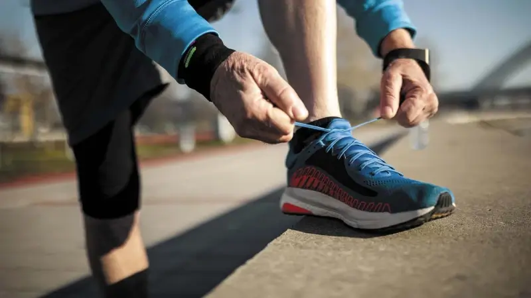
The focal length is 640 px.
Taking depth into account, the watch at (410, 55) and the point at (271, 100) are 37 cm apart.
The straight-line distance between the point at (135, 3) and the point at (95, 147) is 40 cm.
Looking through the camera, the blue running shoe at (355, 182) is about 93 cm away.
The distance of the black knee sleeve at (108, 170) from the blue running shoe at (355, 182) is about 50 cm.
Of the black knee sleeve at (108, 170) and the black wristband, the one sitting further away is the black knee sleeve.
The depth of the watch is 108 cm.
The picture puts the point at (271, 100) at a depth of 81 cm.
